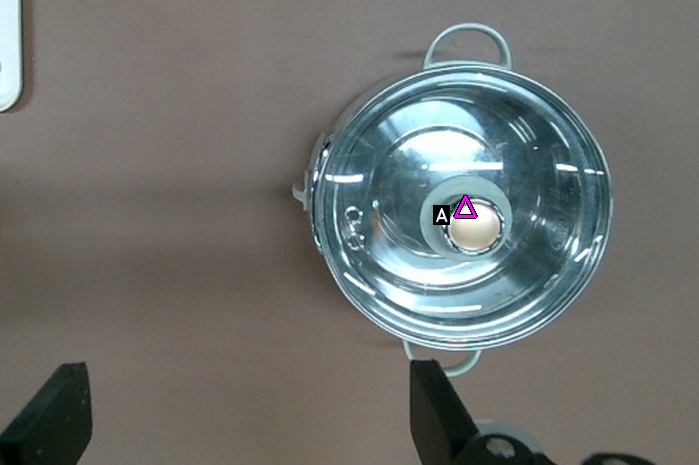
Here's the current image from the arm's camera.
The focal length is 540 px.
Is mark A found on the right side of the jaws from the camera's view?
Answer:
Yes.
